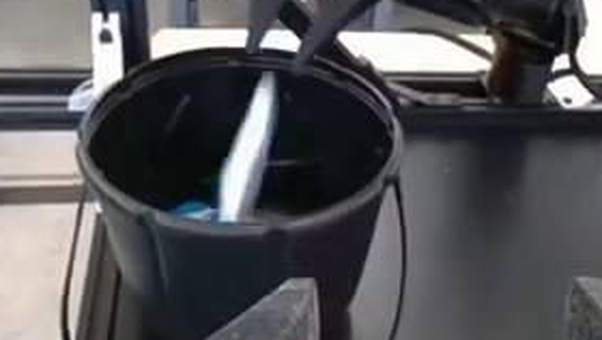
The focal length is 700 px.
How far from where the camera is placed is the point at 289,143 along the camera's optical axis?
494 mm

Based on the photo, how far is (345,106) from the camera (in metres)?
0.455

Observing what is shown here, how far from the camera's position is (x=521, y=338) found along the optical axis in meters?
0.454

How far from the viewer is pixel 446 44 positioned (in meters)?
0.766

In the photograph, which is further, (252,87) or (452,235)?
(452,235)

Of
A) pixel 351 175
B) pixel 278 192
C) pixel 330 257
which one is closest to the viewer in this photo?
pixel 330 257

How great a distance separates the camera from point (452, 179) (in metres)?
0.590

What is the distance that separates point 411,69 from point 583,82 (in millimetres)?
173

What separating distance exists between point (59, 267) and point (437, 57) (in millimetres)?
1142

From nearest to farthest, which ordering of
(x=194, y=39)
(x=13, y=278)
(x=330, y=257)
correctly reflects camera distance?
1. (x=330, y=257)
2. (x=194, y=39)
3. (x=13, y=278)

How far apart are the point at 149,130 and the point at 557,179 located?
353mm

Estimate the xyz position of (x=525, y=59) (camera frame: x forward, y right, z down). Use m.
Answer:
(0.636, 0.210, -0.104)

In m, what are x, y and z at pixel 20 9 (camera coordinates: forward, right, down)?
(2.551, -0.959, -0.551)

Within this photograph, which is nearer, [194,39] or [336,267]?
[336,267]

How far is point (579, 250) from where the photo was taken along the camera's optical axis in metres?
0.524

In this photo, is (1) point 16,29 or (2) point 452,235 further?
(1) point 16,29

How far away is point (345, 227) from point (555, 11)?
0.347 metres

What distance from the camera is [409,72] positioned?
0.700 meters

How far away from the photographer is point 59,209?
5.762 ft

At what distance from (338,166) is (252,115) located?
0.220 feet

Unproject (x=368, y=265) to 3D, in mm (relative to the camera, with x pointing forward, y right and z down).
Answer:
(505, 50, 70)

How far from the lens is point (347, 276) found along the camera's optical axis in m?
0.401

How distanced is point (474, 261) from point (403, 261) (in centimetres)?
5.4
